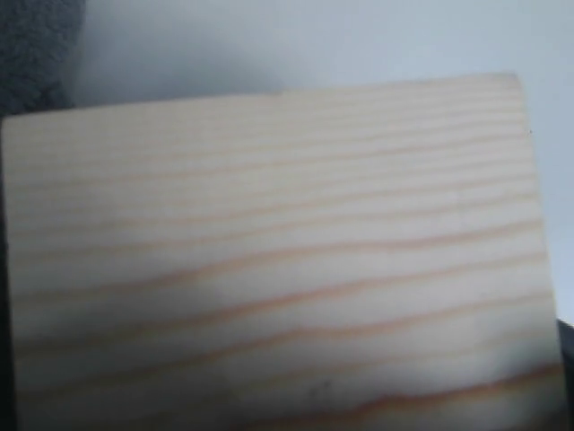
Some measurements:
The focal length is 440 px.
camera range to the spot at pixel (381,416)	6.3 cm
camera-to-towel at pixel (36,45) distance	11.2 cm
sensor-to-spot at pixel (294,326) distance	6.2 cm
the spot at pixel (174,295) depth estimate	6.1 cm
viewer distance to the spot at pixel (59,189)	6.1 cm
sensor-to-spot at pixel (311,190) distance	6.5 cm
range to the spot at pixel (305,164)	6.5 cm
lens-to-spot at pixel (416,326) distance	6.5 cm
